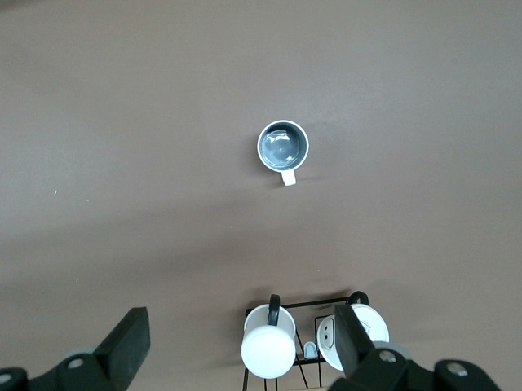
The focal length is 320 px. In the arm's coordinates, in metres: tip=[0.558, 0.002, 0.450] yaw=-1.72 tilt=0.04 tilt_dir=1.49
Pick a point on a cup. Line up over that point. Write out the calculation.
Cup: pixel (269, 338)
Where the gripper would land: (265, 199)
Gap right in the image: about 0.008 m
Gap up in the image: about -0.202 m
Image right, in the arm's axes = (cos(yaw), sin(yaw)) = (cos(-1.72), sin(-1.72)) = (-0.149, -0.989)
Image up, in the arm's axes = (-sin(yaw), cos(yaw)) = (0.989, -0.149)
Move = gap right * image right + gap up * image up = 0.008 * (-0.149, -0.989) + (-0.202) * (0.989, -0.149) = (-0.201, 0.022) m
Goal = tip + move = (0.558, 0.002) + (-0.201, 0.022) = (0.357, 0.024) m
Length of the move = sqrt((-0.201)^2 + 0.022^2) = 0.202 m
Lined up to begin with (within 0.02 m)? 0.202 >= 0.02, so no
